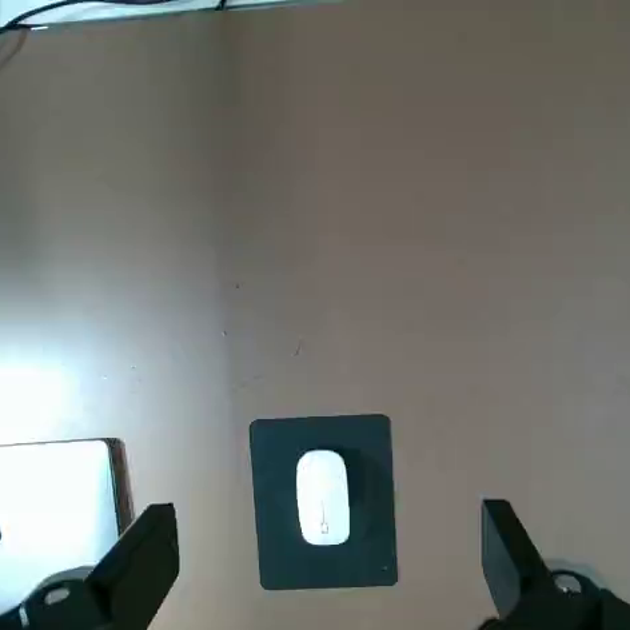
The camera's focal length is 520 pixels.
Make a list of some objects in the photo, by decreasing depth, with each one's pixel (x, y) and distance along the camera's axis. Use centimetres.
- black mouse pad: [369, 557], 60.8 cm
- white computer mouse: [322, 486], 57.8 cm

